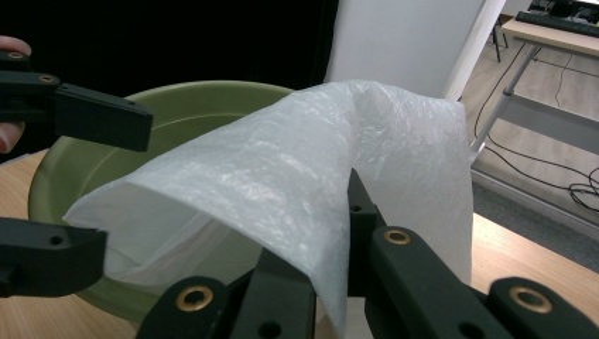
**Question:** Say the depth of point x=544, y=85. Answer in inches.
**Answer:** 110.1

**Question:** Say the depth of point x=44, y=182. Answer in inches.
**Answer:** 6.4

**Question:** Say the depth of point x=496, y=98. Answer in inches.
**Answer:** 96.7

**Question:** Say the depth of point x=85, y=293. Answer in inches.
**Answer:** 4.7

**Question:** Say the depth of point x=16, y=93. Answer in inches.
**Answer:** 5.3

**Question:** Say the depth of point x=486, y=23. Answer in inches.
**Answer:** 64.6

